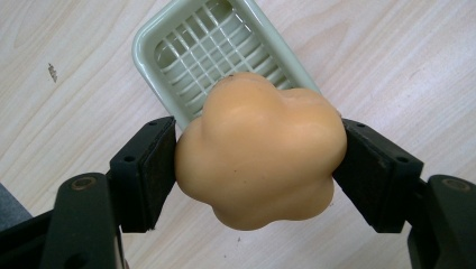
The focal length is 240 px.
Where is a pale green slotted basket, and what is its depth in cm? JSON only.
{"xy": [209, 39], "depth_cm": 17.2}
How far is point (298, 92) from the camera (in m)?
0.094
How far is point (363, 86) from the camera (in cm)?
17.4
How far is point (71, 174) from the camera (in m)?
0.208
